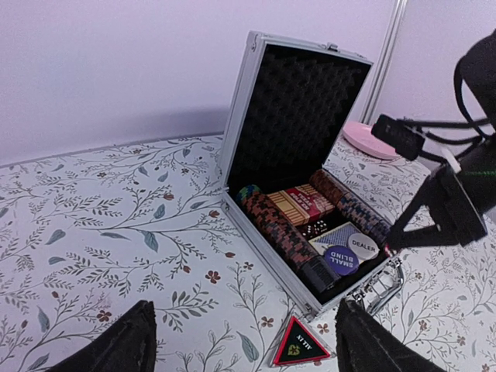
How far should you strafe to line up with the silver case at (257, 42) in meters?
0.011 to the right
What's the distance from my viewpoint to the silver case at (257, 42) in meters? Number only.
0.238
How far should the fingers shift up or down, in the wrist frame, to be in line with the silver case at (257, 42) in meters?
0.111 up
